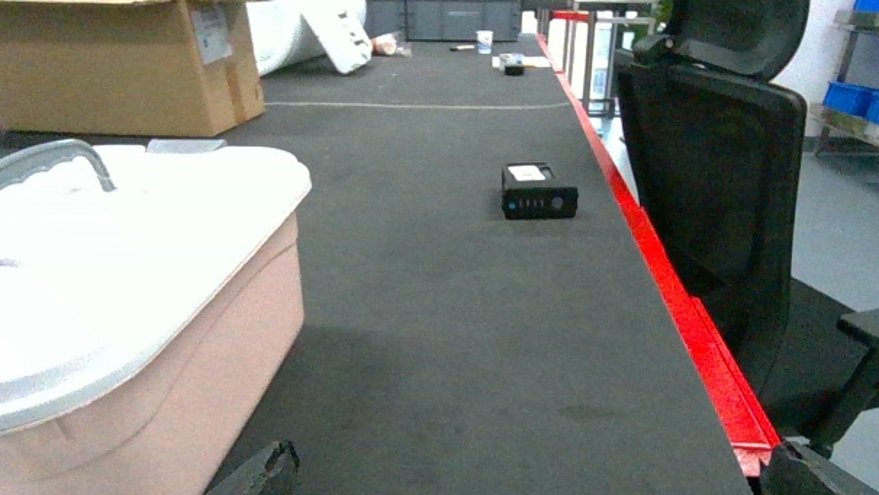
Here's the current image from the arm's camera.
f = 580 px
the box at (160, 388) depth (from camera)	284mm
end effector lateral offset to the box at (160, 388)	165mm left
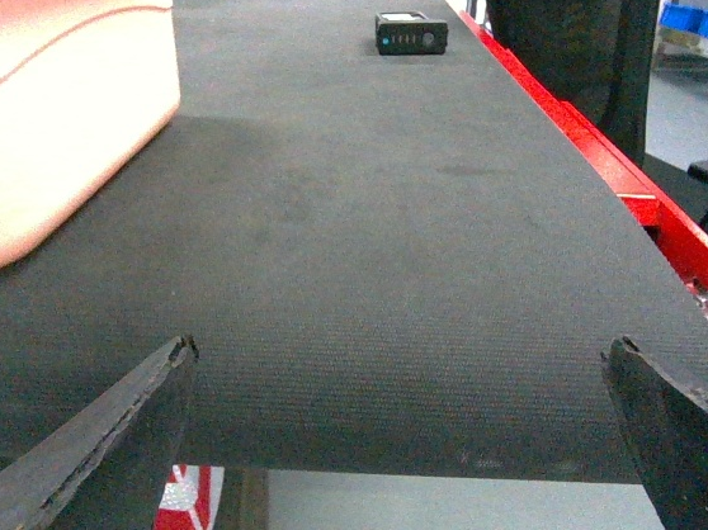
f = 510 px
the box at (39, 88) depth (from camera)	256mm
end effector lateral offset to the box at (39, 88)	169mm left
